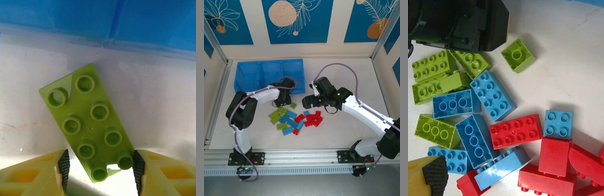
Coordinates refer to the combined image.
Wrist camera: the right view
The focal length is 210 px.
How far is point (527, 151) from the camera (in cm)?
27.1
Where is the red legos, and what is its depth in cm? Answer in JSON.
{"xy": [577, 172], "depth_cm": 22.7}
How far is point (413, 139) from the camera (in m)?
0.325
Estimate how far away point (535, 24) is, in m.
0.286
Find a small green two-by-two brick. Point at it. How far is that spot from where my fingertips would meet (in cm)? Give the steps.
Where the fingertips would meet: at (536, 167), depth ≈ 9.4 cm
Small green two-by-two brick: at (518, 55), depth ≈ 27.6 cm
Ahead = object depth - fingertip depth = 27.6 - 9.4 = 18.2 cm
Right of the fingertips ≈ -2.1 cm
Down from the fingertips ≈ -8.2 cm
Straight-line distance = sqrt(ahead^2 + right^2 + down^2) = sqrt(18.2^2 + (-2.1)^2 + (-8.2)^2) = 20.1 cm
